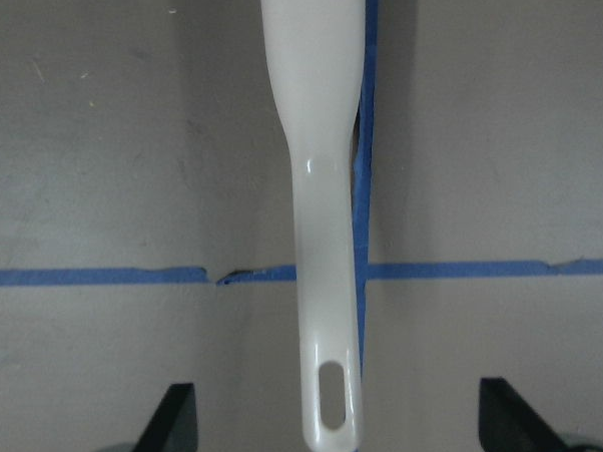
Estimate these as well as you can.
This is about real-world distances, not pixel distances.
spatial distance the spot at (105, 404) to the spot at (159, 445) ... 19.7 cm
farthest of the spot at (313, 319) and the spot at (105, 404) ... The spot at (105, 404)
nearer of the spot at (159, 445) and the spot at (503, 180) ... The spot at (159, 445)
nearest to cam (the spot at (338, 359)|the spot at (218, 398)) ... The spot at (338, 359)
